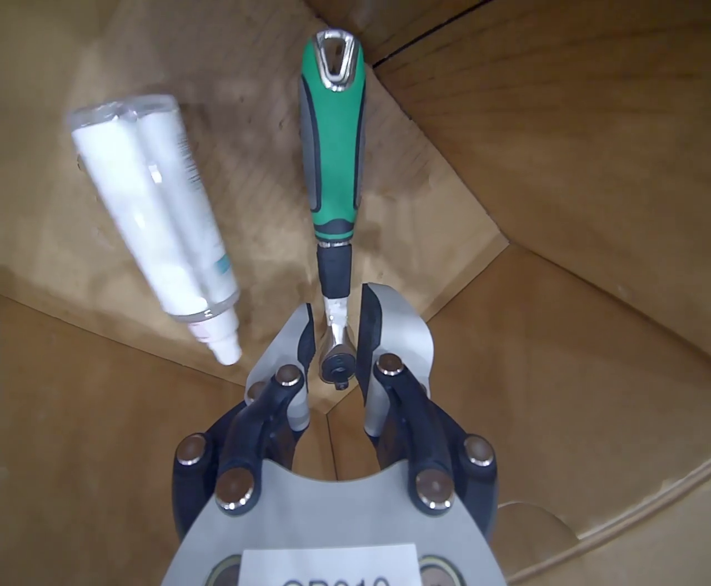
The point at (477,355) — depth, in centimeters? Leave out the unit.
17.9

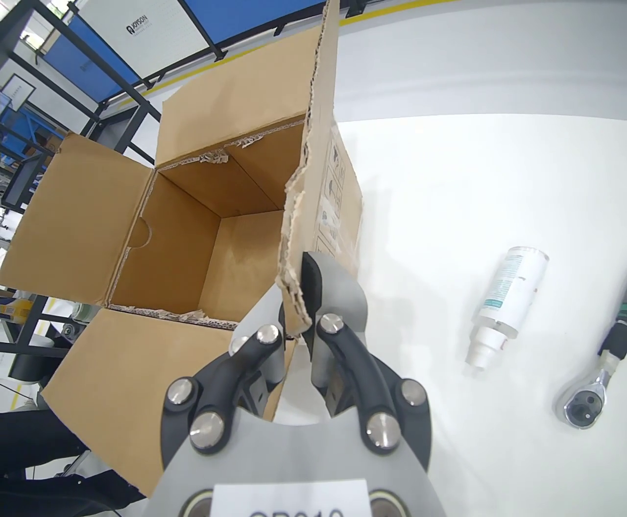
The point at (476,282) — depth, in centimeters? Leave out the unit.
27.6

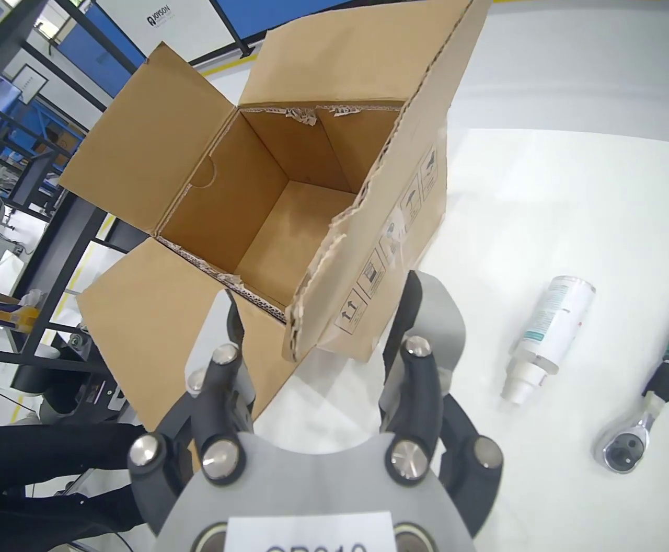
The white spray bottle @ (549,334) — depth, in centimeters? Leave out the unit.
22.3

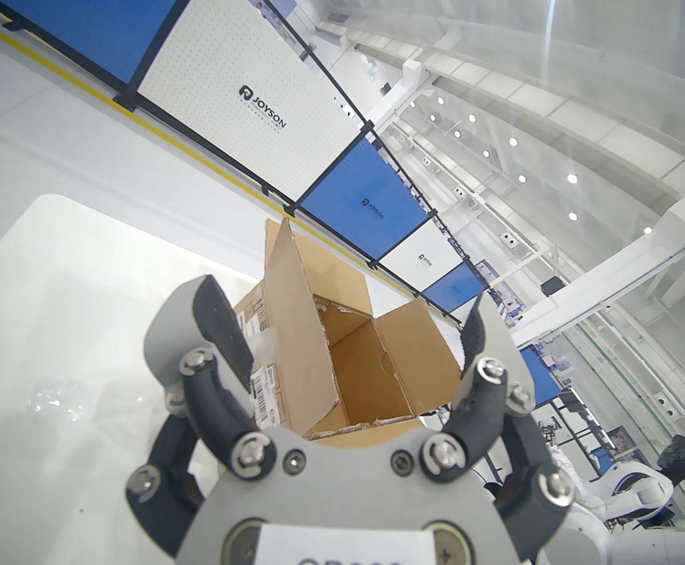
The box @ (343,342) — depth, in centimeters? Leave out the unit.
65.1

